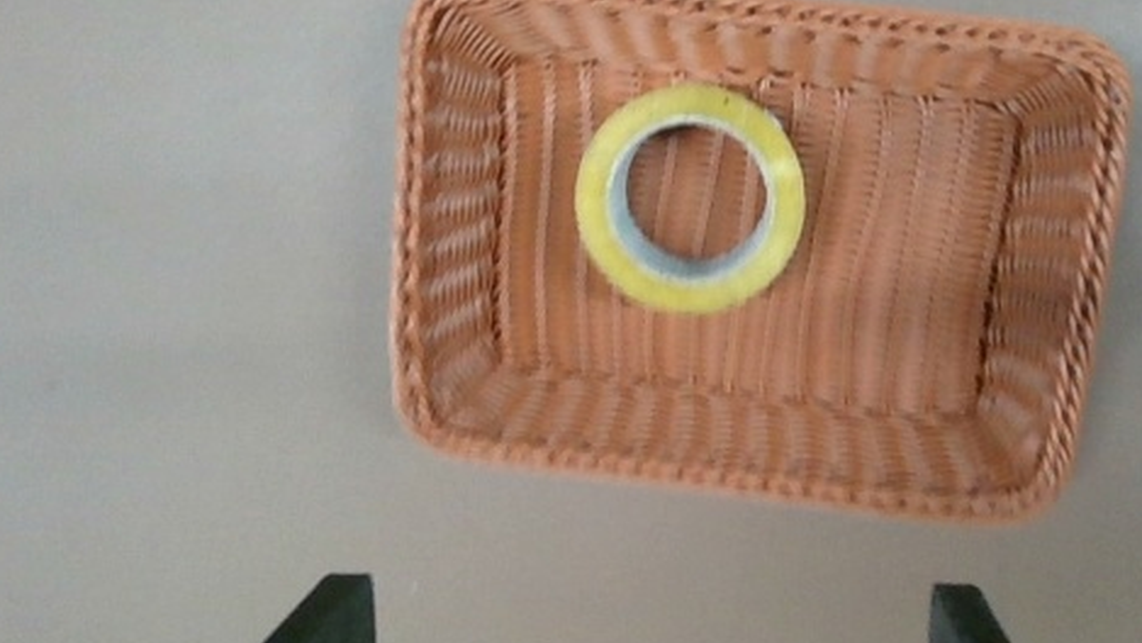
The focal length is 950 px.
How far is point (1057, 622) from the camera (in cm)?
53.8
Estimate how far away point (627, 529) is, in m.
0.546
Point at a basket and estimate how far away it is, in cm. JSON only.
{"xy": [734, 1], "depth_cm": 43.4}
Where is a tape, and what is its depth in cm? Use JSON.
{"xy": [687, 295], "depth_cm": 47.2}
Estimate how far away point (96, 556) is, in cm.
57.0
